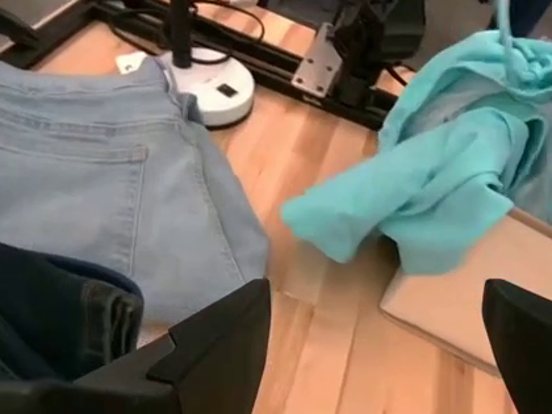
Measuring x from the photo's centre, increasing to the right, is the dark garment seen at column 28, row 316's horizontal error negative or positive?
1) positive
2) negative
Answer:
2) negative
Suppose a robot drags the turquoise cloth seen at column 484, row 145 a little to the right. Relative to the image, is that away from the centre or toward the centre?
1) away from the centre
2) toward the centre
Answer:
1) away from the centre
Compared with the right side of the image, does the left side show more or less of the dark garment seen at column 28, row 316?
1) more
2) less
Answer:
1) more
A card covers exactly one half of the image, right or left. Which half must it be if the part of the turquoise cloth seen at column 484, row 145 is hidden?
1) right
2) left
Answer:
1) right
